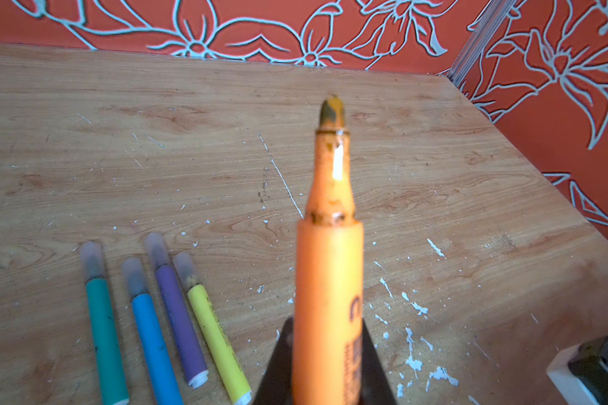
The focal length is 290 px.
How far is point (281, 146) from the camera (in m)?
0.43
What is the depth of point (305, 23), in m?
0.57
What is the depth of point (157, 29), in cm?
48.6
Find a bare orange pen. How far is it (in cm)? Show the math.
Pixel: (327, 269)
Endpoints: (295, 264), (363, 266)
Span in the image = √((363 - 295)² + (266 - 264)²) = 68 px
True span ≈ 1.4 cm
Distance from the camera = focal length · true span / span in the image = 290 · 1.4 / 68 = 6.0 cm
